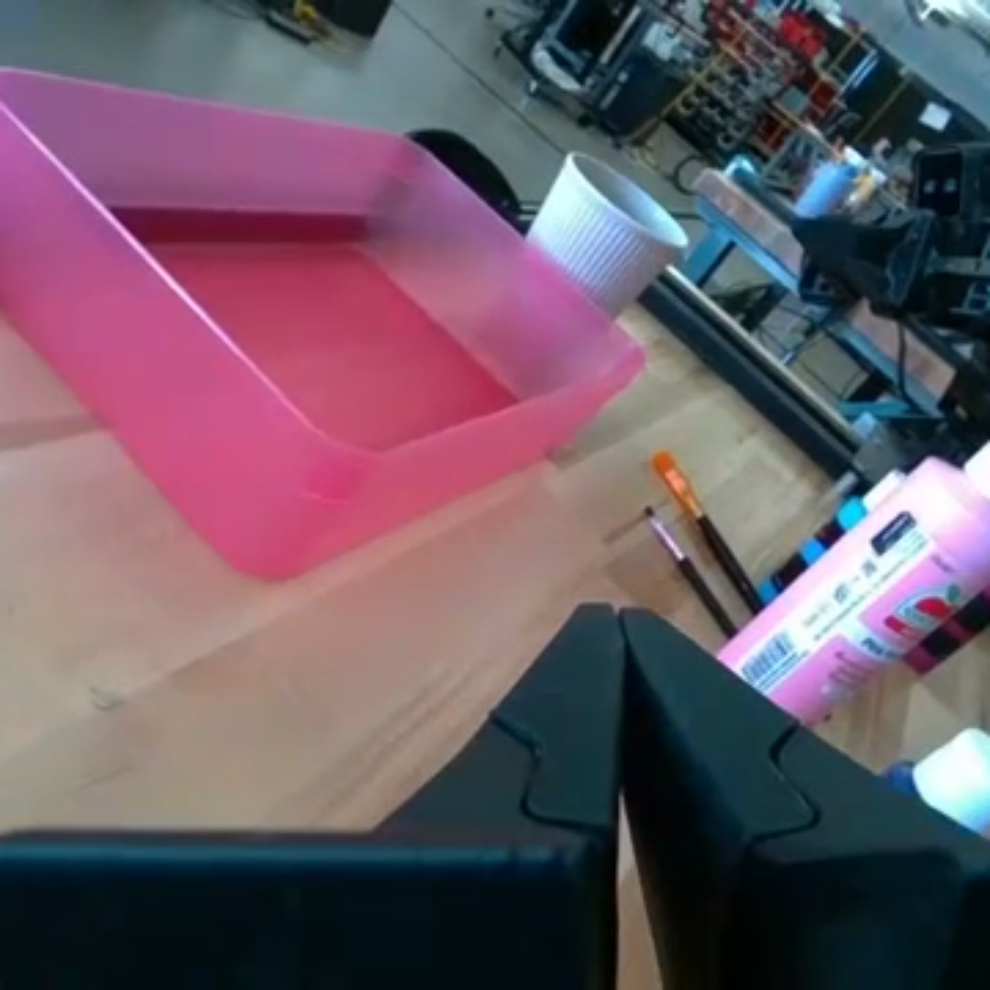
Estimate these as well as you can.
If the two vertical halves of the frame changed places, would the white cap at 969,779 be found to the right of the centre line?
no
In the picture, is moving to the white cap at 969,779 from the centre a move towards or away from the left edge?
away from
